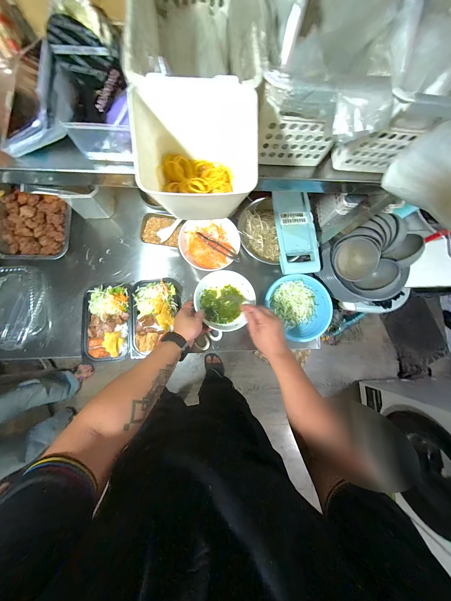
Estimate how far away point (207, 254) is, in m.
0.622
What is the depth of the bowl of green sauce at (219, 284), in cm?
63.4
